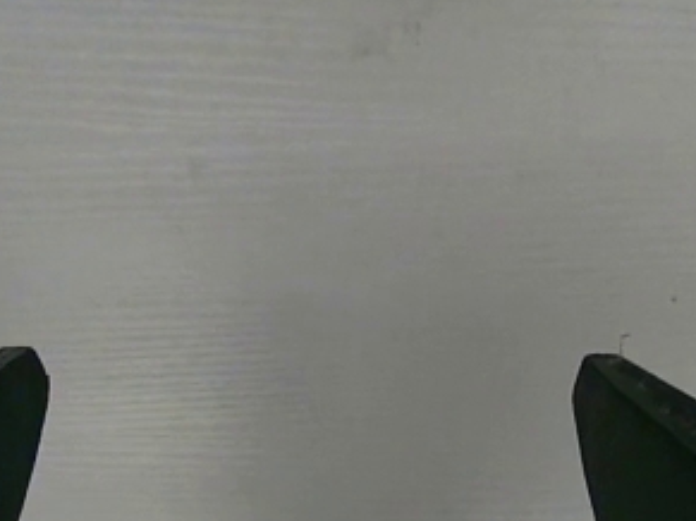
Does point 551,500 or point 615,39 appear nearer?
point 615,39

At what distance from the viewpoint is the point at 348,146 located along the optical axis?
0.915 ft

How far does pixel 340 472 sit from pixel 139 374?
73 millimetres

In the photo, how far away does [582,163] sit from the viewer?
286 millimetres

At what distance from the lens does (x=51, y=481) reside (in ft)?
0.989

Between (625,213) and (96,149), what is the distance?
0.162m

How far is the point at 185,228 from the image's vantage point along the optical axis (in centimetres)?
28.2

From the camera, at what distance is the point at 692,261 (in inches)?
11.76

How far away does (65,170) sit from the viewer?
0.274 metres

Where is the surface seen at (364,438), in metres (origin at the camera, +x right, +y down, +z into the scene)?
(0.005, 0.058, 0.307)

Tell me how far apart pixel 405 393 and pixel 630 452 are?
0.181 meters

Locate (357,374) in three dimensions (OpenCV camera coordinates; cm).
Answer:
(0.3, 3.6, 30.0)

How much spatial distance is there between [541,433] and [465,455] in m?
0.027

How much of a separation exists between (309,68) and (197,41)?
1.30 inches

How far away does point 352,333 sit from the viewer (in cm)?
29.6

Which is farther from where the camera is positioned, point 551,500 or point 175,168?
point 551,500

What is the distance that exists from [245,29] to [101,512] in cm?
16.2

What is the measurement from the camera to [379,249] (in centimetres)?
28.9

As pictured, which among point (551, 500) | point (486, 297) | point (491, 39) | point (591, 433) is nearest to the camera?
point (591, 433)

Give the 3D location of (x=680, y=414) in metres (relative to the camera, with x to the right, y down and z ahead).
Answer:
(0.040, 0.019, 0.113)

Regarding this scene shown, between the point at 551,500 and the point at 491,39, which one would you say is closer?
the point at 491,39

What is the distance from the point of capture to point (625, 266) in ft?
0.975

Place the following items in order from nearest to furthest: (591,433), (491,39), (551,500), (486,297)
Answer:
(591,433) → (491,39) → (486,297) → (551,500)
